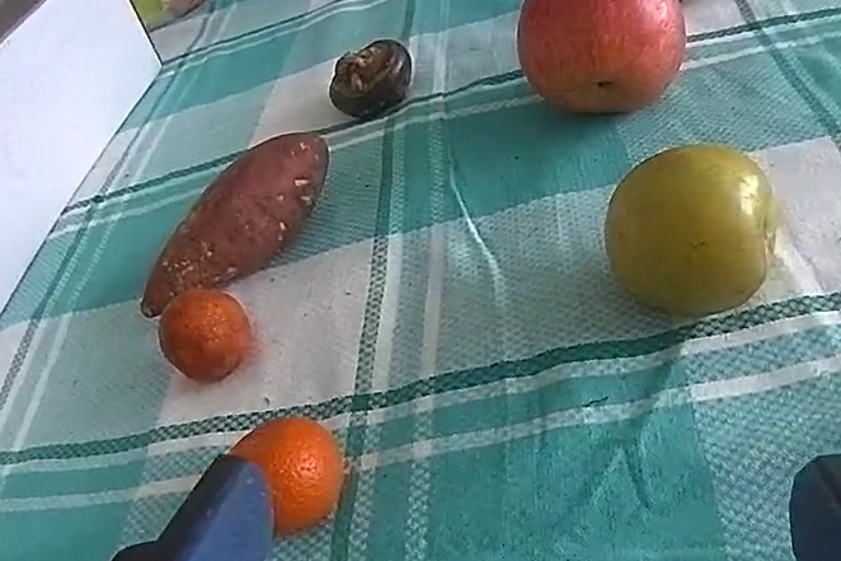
**If the gripper ignored the item closer to the image's top edge, which of the yellow-green fruit near (694, 215) or the red apple would it pick? Answer in JSON.**
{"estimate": "the yellow-green fruit"}

**Which half, bottom or top, does the red apple occupy after the frame is given a three-quarter turn anticlockwise? Answer in JSON.**
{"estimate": "bottom"}

